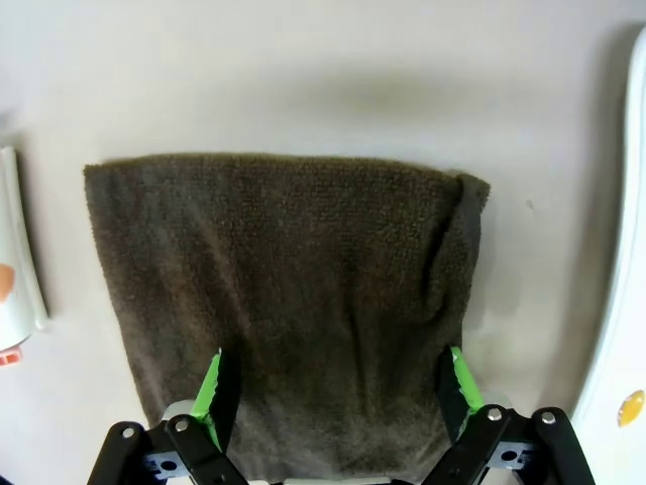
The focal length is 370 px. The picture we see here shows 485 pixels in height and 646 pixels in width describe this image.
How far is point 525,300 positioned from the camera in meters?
0.135

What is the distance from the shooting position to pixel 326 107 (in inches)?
4.94

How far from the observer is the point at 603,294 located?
12.7 centimetres

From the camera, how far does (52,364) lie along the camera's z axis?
0.192 metres

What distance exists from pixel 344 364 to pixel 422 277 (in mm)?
43

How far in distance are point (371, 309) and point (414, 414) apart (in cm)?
5.0

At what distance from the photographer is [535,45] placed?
106 millimetres

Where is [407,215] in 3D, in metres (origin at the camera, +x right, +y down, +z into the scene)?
(0.029, -0.012, 0.124)

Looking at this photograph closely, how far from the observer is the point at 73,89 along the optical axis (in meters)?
0.136

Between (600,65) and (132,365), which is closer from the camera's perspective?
(600,65)

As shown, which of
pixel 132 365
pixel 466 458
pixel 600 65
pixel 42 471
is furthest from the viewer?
pixel 42 471

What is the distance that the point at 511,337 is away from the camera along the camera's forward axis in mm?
140

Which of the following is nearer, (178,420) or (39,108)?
(178,420)

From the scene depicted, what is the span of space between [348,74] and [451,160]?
0.157 ft

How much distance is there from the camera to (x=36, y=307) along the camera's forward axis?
0.169 meters

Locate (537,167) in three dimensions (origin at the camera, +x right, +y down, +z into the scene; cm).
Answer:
(8.1, -3.1, 12.0)

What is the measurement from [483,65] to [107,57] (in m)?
0.157
